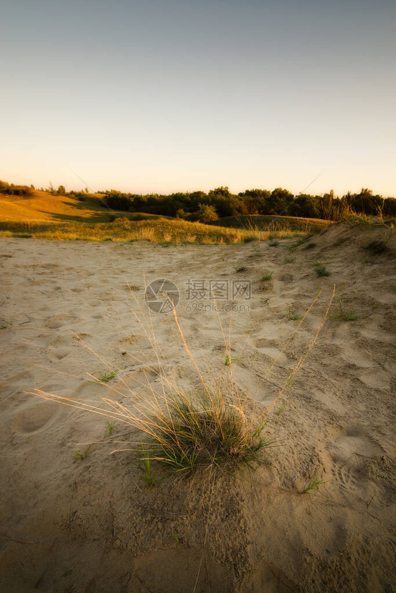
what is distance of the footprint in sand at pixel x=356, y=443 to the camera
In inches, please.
about 34.1 inches
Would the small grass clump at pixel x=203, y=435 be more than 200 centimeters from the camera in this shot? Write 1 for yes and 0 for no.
0
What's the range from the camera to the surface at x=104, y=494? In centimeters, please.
about 77.7 centimeters
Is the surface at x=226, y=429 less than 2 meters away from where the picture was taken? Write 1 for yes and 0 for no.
1
